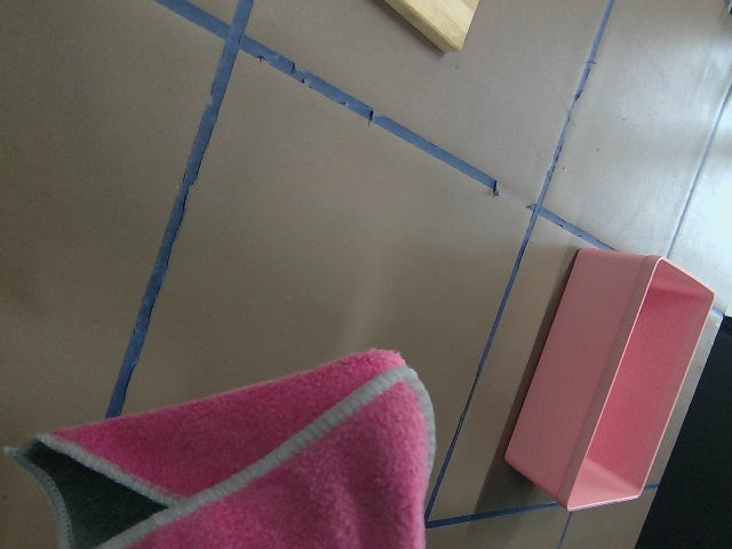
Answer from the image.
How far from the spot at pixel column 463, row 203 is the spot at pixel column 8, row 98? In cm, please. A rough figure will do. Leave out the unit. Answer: 38
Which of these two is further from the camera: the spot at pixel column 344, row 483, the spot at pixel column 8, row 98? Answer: spot at pixel column 8, row 98
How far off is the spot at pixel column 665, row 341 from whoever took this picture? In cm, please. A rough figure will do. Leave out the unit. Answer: 80
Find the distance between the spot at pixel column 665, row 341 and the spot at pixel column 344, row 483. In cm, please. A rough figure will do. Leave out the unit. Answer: 78
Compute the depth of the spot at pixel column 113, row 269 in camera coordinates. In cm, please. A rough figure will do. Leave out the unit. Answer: 34
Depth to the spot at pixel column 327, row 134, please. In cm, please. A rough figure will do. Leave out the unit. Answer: 41
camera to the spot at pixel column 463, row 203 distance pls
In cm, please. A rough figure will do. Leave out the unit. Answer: 53
